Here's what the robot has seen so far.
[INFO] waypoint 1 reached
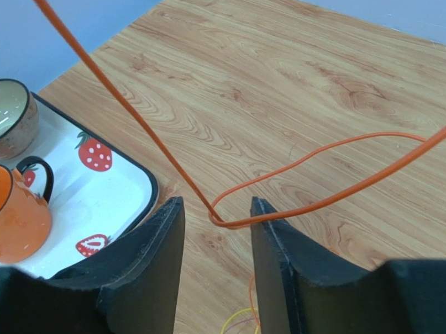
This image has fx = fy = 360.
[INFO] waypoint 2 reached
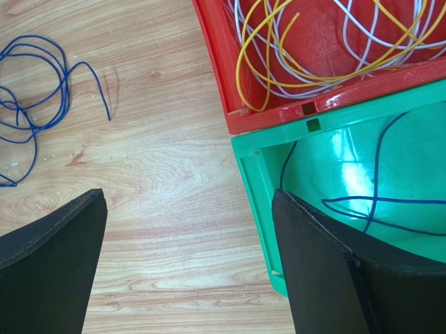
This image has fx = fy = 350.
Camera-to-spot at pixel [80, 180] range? About 32.3 centimeters
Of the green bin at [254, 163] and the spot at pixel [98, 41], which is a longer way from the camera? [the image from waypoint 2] The spot at pixel [98, 41]
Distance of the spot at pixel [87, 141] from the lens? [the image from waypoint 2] About 31.5 centimeters
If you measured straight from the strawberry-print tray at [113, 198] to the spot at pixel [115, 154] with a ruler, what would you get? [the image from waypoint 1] About 6.2 centimeters
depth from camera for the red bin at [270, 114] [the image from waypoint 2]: About 21.2 centimeters
